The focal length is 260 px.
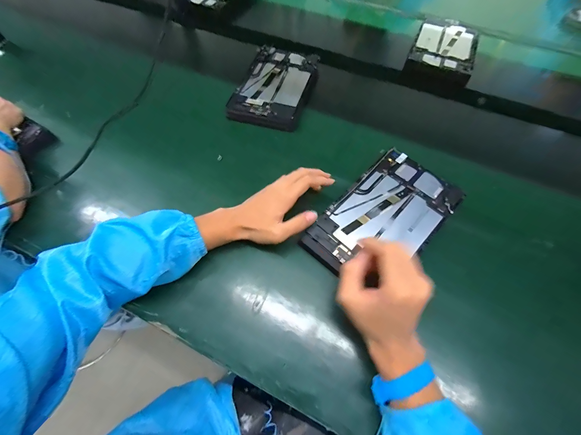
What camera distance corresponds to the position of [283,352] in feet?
1.162

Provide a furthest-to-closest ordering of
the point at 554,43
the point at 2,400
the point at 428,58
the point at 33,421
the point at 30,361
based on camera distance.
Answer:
the point at 554,43 > the point at 428,58 > the point at 33,421 > the point at 30,361 > the point at 2,400

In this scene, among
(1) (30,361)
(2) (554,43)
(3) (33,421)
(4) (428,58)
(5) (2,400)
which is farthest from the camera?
(2) (554,43)

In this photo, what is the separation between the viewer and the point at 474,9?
991 mm

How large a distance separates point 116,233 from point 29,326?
4.90 inches

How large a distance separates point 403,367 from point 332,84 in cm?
65.0

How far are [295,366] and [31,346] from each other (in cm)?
28.4

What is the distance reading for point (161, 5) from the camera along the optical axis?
103.7 cm

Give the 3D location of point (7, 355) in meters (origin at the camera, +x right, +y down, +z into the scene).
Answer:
(-0.254, 0.124, 0.234)

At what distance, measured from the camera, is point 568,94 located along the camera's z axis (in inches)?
41.81

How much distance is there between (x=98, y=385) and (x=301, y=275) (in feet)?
3.312

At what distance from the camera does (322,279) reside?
0.392 m

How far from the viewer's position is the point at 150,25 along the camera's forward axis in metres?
1.049

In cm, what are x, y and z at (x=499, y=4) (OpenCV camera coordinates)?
(76.8, -78.4, 95.8)

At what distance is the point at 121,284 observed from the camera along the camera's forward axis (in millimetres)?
342

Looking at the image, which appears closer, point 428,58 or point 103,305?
point 103,305

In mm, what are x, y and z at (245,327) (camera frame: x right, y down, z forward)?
(-63, 156, 370)

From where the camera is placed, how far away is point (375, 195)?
439 mm

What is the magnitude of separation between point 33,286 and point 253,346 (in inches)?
10.69

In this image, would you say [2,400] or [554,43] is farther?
[554,43]

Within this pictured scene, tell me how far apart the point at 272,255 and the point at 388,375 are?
21.6 cm

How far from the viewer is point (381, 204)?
0.428m
